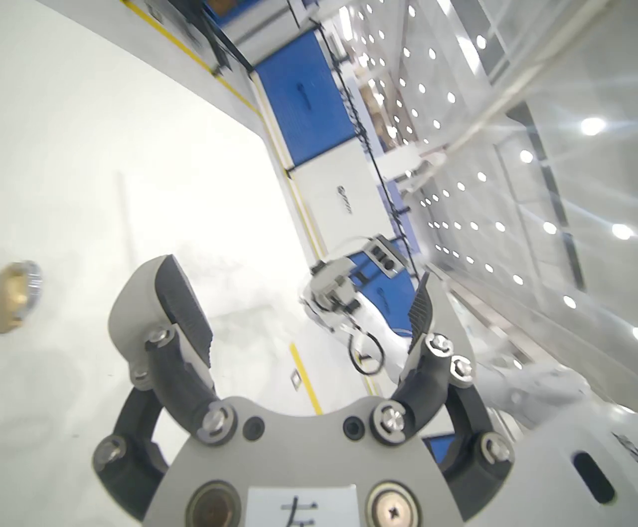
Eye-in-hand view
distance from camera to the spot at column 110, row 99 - 29 cm.
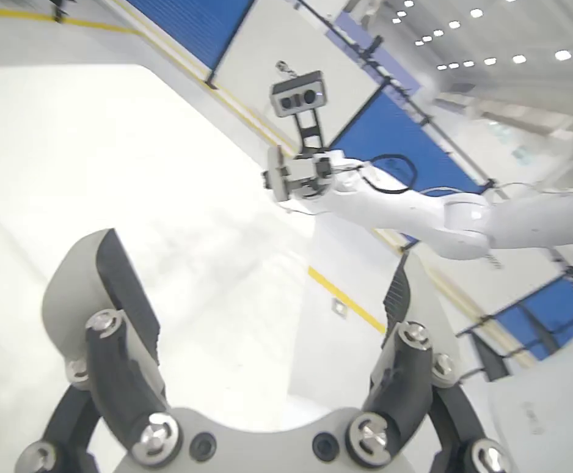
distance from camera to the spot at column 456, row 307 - 373 cm.
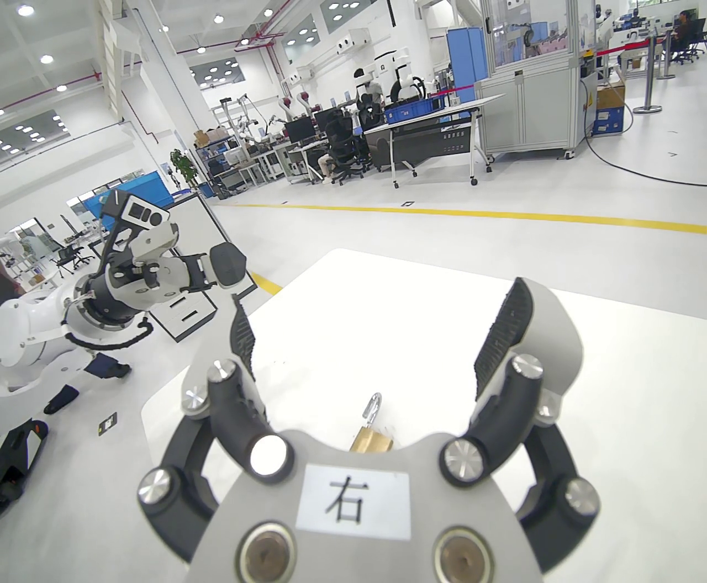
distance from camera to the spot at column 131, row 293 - 26 cm.
